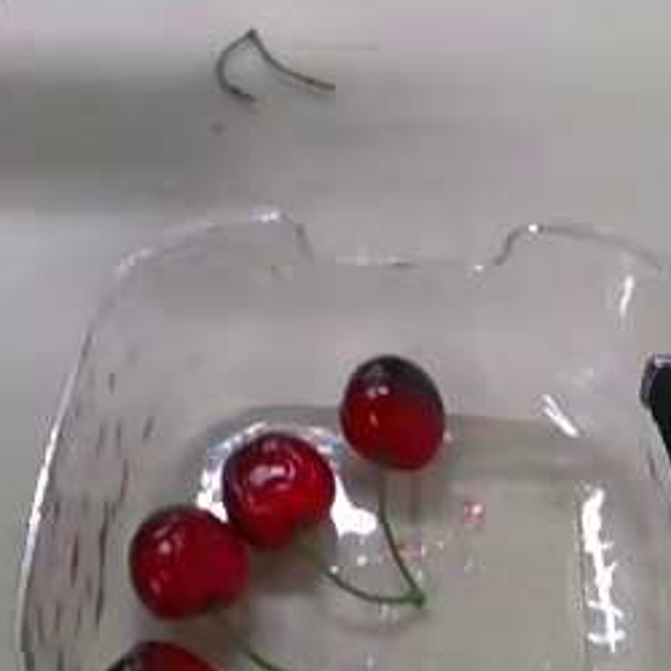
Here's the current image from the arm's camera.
**Sliding the camera sideways to centre the dark red cherry located at [186, 556], which way should it move, right or left?**
left

**From the camera's view, would pushing the round red cherry located at [395, 409] on its left side make it slide toward the dark red cherry located at [186, 556]?**
no

**Cropping away the upper part of the picture bit by bit, which of the dark red cherry located at [186, 556] or the round red cherry located at [395, 409] is the last to remain?**
the dark red cherry

**Turn the image a quarter turn anticlockwise: which of the dark red cherry located at [186, 556] or the round red cherry located at [395, 409] is then nearer the right-hand edge?**
the dark red cherry

